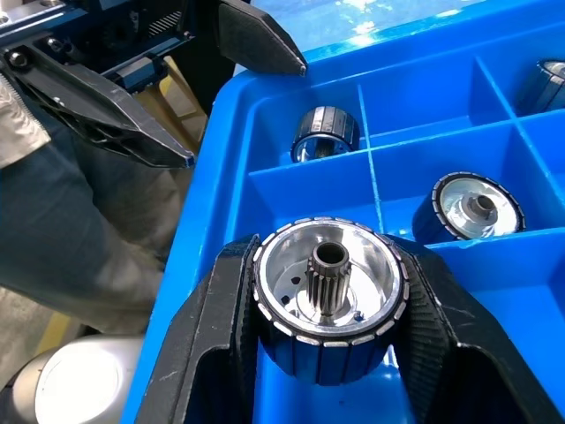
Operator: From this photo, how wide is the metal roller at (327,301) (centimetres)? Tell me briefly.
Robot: The width across the metal roller at (327,301) works out to 3.2 cm.
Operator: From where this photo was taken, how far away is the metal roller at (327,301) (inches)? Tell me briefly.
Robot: The camera is separated from the metal roller at (327,301) by 2.9 in.
